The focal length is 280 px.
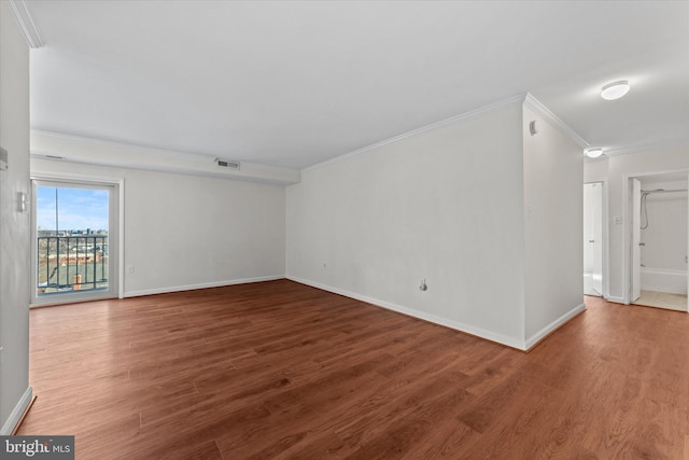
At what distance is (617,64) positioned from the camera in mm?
2238

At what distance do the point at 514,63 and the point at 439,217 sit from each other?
1.74m

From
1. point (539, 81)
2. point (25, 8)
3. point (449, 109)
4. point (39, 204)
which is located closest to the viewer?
point (25, 8)

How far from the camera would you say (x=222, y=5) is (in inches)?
66.7

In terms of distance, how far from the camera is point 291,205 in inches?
266

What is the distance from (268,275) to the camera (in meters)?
6.66

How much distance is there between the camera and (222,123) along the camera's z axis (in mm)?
3604

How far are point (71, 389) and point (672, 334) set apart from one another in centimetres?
593

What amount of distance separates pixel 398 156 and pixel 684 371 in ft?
11.6

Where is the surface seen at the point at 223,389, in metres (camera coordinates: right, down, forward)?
(-0.92, 1.21, 2.10)

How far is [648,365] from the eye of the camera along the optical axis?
2482 mm

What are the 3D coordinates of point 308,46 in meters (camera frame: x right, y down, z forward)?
(-0.27, -1.37, 2.07)

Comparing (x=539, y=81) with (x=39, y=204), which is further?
(x=39, y=204)

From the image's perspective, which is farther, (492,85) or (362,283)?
(362,283)

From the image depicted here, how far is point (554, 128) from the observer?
3398 mm

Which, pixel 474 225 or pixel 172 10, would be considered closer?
pixel 172 10

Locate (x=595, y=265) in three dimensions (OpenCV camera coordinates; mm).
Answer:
(5291, 748, 5832)

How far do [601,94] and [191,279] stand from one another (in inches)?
264

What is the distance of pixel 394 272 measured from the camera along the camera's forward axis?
4145 millimetres

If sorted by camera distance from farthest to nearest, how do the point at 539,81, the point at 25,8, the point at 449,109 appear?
the point at 449,109 → the point at 539,81 → the point at 25,8

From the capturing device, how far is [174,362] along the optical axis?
251 centimetres

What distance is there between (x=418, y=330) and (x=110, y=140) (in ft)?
17.3

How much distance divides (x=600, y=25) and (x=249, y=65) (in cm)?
252
